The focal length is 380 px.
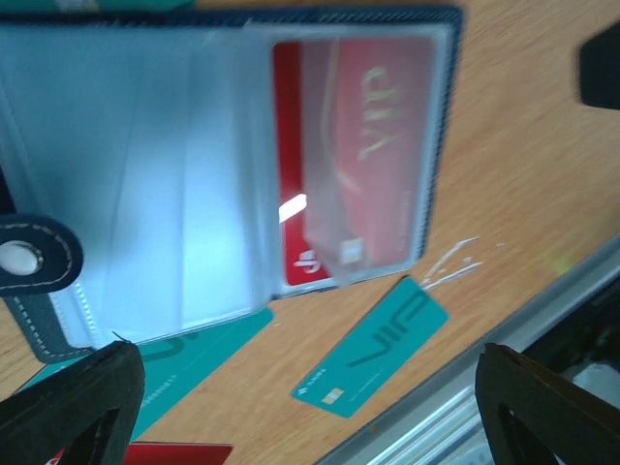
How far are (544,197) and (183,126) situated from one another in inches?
7.39

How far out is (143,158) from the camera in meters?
0.102

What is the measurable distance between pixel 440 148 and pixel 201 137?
94mm

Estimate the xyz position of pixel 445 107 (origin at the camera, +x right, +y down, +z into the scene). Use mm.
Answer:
(50, -45, 137)

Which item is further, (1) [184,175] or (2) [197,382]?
(2) [197,382]

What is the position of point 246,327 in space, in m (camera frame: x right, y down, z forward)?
(-0.025, 0.041, 0.159)

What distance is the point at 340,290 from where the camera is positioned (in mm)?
171

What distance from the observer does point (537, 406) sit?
70 millimetres

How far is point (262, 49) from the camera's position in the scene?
10.3 cm

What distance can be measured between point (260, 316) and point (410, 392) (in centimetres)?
14.1

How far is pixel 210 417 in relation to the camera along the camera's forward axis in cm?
17.6

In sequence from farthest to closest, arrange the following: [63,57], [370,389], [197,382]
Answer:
[370,389], [197,382], [63,57]

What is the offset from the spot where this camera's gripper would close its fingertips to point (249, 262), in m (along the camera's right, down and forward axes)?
(-0.021, -0.023, 0.037)

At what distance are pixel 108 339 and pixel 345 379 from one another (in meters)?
0.124

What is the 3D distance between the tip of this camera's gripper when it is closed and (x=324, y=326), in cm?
8.4

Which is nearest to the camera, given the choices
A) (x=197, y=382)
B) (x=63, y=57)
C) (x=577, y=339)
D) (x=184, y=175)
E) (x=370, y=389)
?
(x=63, y=57)

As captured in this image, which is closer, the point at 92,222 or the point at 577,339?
the point at 92,222

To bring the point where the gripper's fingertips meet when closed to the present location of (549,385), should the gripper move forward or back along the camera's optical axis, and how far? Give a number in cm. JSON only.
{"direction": "back", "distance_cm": 2.6}

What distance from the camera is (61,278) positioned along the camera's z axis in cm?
9.3

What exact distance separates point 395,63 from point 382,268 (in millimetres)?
79

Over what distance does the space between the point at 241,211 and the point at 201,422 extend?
112mm

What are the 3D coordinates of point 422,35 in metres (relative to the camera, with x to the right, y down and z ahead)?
(0.037, -0.061, 0.119)

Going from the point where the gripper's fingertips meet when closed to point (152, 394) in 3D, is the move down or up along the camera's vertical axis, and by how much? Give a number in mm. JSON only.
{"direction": "down", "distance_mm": 34}

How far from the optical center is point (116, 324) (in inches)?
4.83

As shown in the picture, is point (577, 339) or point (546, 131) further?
point (577, 339)

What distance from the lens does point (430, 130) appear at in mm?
134

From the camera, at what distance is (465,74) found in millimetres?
145
